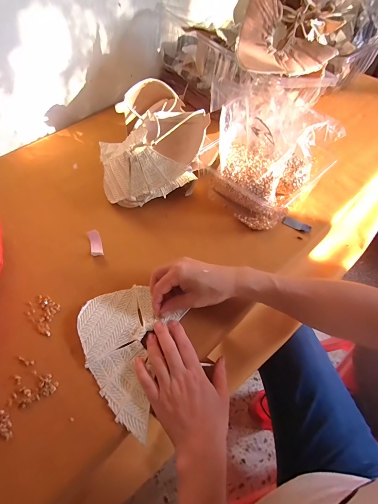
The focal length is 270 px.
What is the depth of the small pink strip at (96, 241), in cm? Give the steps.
Opposite edges: (92, 230), (98, 256)
True span ≈ 4.5 cm
Span in the image = √((98 - 92)² + (256 - 230)²) = 27 px
Depth = focal length × true span / span in the image = 270 × 4.5 / 27 = 45.0 cm
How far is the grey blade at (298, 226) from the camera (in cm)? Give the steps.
Opposite edges: (283, 219), (310, 231)
True span ≈ 5.4 cm
Span in the image = √((310 - 283)² + (231 - 219)²) = 30 px
Depth = focal length × true span / span in the image = 270 × 5.4 / 30 = 48.6 cm
